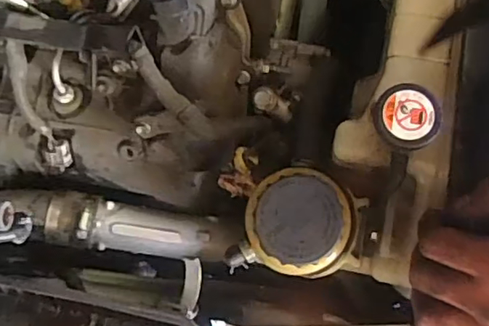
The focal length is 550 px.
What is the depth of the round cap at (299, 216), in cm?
40.7
